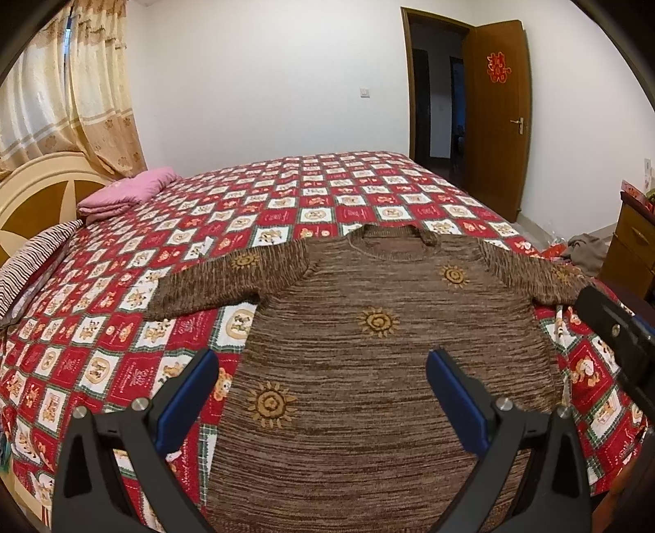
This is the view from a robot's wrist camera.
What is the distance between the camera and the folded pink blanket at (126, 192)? 94 cm.
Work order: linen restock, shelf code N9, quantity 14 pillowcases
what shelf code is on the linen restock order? The shelf code is N9.
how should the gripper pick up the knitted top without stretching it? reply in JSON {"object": "knitted top", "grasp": "gather a thick fold of the body", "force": "light", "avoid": "pulling on single threads or the neckline"}
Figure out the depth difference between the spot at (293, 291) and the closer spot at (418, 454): 19 cm.
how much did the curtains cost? Can't tell from a photo.
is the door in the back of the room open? Yes, it's open.
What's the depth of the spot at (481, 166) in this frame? 200 cm.
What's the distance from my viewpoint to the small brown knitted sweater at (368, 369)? 25 cm.
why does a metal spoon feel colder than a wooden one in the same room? Metal conducts heat away from your hand faster than wood does.
